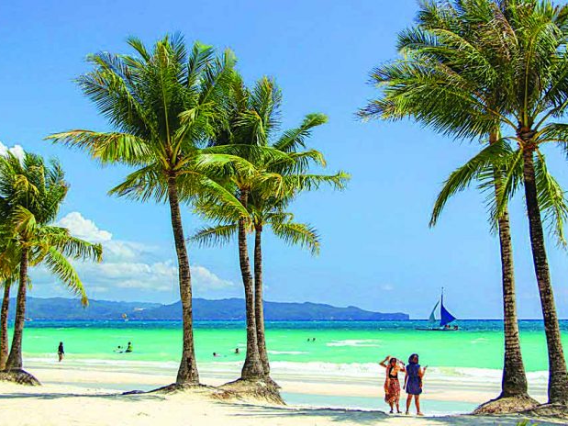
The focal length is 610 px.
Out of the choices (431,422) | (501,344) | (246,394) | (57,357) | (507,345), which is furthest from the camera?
(501,344)

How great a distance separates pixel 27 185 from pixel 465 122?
12.4 meters

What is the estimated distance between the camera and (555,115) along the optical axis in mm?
11880

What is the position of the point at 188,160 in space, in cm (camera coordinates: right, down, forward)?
(-235, -130, 1518)

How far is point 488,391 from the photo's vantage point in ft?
73.3

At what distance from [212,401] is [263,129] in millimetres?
7591

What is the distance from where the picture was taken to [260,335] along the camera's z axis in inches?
736

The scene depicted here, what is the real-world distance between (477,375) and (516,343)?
17915mm

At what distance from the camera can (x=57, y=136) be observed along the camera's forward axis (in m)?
13.8

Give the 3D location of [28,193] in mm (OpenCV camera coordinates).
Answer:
(-7591, -587, 18447)

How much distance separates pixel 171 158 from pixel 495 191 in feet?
25.5

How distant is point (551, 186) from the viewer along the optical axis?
12679mm

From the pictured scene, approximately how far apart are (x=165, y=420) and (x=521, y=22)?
1001 cm

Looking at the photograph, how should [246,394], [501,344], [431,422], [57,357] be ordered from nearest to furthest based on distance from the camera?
[431,422], [246,394], [57,357], [501,344]

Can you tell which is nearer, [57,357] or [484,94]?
[484,94]

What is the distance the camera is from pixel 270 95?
1794 centimetres

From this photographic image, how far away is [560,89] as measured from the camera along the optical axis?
38.8 ft

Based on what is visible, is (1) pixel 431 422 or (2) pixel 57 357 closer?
(1) pixel 431 422

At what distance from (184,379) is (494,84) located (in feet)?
32.1

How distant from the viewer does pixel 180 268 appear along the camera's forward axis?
50.9 ft

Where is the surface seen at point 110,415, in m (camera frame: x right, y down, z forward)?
(-3.15, 3.67, 11.21)

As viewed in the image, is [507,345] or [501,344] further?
[501,344]

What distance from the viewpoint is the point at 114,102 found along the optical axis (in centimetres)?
1505
